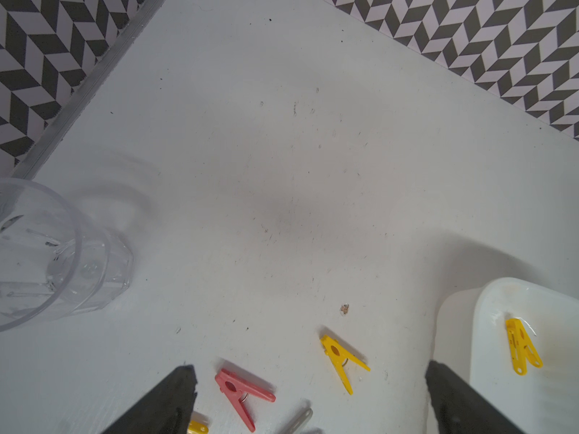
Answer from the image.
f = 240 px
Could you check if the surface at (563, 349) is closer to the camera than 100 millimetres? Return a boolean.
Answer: False
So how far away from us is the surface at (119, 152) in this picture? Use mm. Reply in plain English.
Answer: In this image, the depth of the surface at (119, 152) is roughly 256 millimetres.
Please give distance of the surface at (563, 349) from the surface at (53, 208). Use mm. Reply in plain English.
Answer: The surface at (563, 349) and the surface at (53, 208) are 511 millimetres apart.
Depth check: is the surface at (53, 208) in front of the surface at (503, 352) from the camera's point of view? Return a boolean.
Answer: True
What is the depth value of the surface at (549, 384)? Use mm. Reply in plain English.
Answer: The distance from the camera to the surface at (549, 384) is 279 millimetres.
